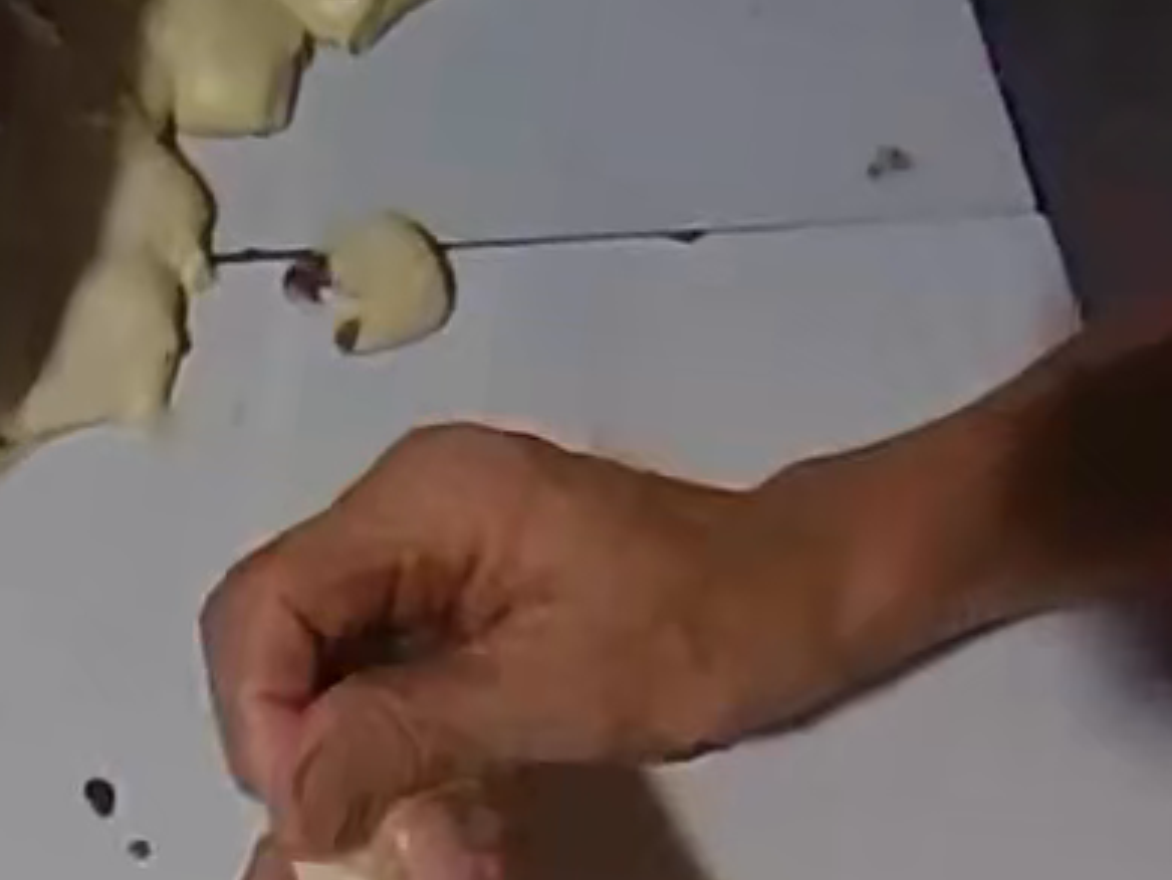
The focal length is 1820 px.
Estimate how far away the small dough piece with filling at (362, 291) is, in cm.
49.1
